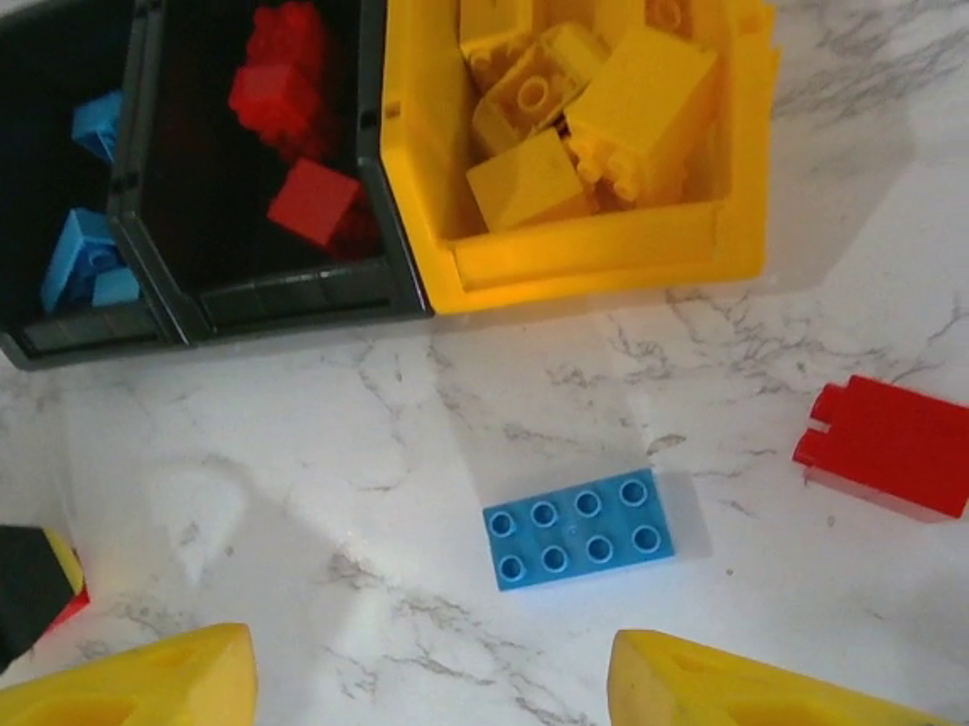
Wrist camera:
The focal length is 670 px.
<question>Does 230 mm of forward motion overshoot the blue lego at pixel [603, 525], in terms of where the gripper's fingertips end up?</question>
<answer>Yes.</answer>
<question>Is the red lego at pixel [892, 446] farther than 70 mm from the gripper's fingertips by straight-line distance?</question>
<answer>Yes.</answer>
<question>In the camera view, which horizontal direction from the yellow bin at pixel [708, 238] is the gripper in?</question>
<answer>Left.</answer>
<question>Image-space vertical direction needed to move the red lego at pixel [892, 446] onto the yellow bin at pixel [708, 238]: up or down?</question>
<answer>Up.</answer>
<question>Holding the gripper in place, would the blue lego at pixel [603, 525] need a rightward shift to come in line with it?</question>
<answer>No.</answer>
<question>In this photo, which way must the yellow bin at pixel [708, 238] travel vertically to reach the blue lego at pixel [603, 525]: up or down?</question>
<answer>Down.</answer>
